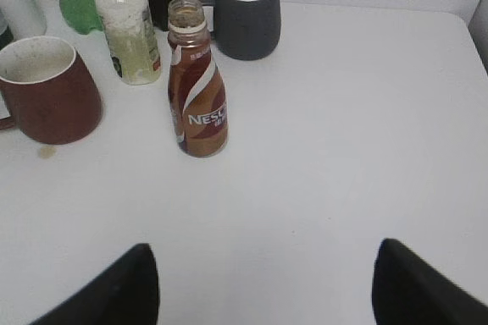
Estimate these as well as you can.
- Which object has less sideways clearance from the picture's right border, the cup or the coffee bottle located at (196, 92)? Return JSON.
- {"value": "the coffee bottle"}
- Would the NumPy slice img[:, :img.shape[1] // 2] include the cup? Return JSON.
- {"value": "yes"}
